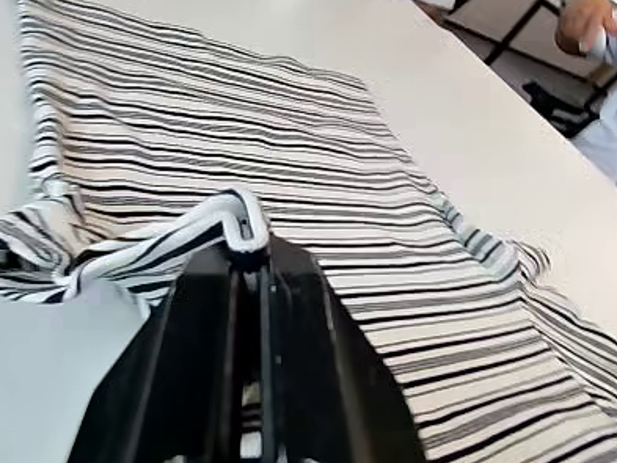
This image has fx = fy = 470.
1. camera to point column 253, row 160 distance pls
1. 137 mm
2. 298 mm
2
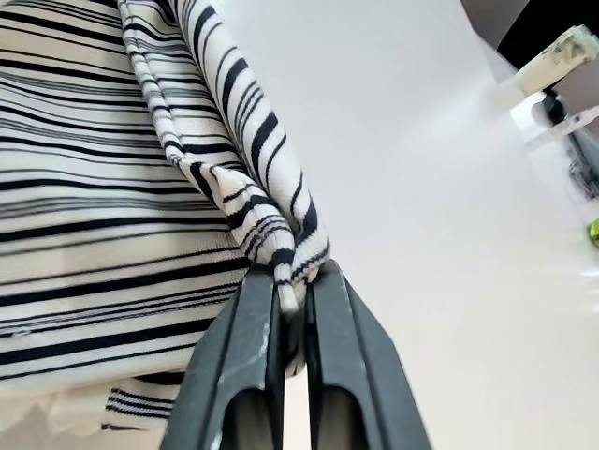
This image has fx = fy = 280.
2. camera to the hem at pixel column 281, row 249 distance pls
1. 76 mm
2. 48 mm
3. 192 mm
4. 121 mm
1
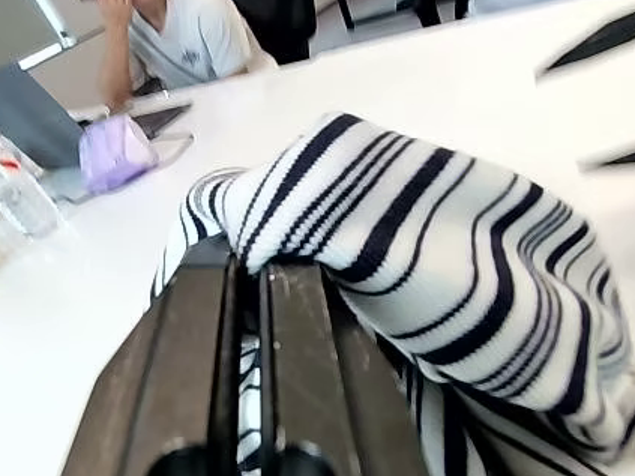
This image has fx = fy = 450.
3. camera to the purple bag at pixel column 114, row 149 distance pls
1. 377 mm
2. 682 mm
2
